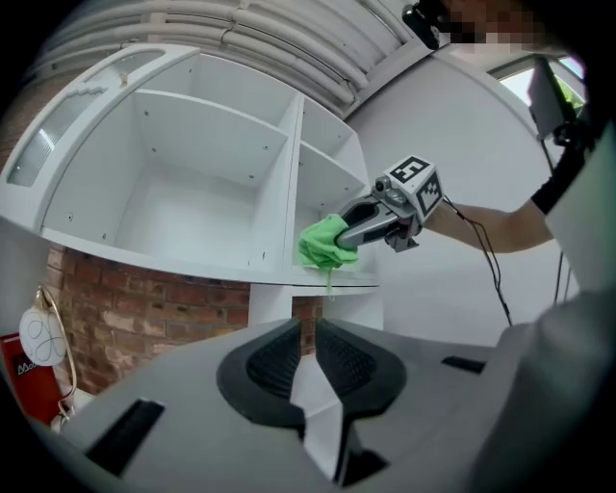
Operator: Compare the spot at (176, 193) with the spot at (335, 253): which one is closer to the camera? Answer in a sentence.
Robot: Out of the spot at (176, 193) and the spot at (335, 253), closest to the camera is the spot at (335, 253).
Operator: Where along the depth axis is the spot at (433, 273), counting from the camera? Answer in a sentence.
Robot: The spot at (433, 273) has a depth from the camera of 507 millimetres.
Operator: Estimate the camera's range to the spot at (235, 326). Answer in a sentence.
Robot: In this image, the depth of the spot at (235, 326) is roughly 407 millimetres.
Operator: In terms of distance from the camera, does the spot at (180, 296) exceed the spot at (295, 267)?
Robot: yes
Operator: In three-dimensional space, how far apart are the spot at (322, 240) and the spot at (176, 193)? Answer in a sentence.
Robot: The Euclidean distance from the spot at (322, 240) to the spot at (176, 193) measures 452 millimetres.
